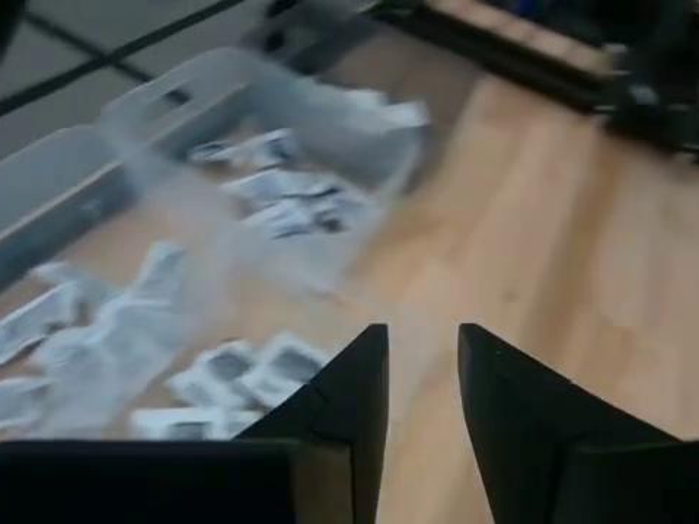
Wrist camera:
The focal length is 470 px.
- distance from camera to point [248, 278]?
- approx. 359 mm
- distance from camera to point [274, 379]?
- approx. 300 mm
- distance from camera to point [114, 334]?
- approx. 306 mm
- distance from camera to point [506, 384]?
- approx. 74 mm
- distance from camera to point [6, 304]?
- approx. 319 mm
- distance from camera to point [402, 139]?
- approx. 371 mm
